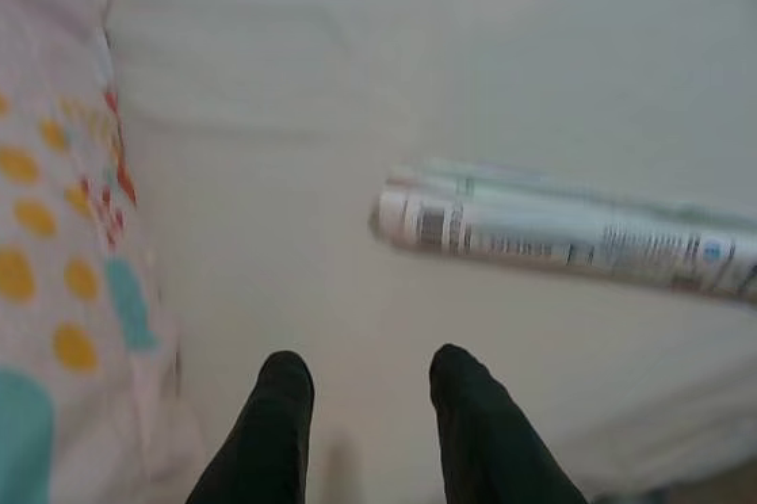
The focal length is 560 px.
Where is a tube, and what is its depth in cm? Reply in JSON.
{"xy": [568, 232], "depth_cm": 20.7}
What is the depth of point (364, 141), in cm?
24.6
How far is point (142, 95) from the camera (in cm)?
29.5
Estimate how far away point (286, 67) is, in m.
0.27
